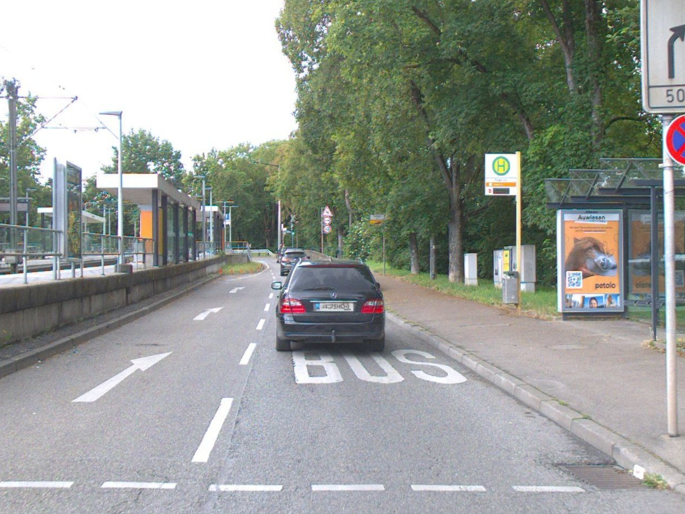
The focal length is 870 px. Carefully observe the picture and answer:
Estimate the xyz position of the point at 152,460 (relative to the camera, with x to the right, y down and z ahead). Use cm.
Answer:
(-143, 146, 662)

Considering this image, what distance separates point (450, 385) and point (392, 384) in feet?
2.41

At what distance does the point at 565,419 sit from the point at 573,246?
9978 millimetres

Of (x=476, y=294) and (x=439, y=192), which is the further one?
(x=439, y=192)

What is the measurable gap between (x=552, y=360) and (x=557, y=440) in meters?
4.53

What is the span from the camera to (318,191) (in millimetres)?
77944

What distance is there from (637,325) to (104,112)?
559 inches

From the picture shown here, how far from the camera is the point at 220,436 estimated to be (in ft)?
25.1

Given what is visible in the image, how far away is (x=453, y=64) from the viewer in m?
24.5

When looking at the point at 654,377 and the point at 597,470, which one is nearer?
the point at 597,470

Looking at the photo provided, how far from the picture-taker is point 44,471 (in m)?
6.25

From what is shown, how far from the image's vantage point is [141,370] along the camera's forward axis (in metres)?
11.9

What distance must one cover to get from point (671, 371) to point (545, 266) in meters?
22.7

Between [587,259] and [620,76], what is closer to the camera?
[587,259]

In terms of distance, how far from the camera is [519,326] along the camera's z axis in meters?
17.1

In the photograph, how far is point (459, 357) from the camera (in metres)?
13.4

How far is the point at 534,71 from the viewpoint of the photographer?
24758mm

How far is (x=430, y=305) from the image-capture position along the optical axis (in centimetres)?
2380

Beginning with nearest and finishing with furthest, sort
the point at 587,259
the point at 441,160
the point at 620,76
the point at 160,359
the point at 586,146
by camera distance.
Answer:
1. the point at 160,359
2. the point at 587,259
3. the point at 586,146
4. the point at 620,76
5. the point at 441,160

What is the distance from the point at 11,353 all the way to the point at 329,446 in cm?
689

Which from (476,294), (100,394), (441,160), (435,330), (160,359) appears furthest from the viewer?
(441,160)

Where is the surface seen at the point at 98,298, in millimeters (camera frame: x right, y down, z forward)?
(-5301, 869, 19064)

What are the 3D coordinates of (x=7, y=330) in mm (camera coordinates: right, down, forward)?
(-4894, 1023, 12818)
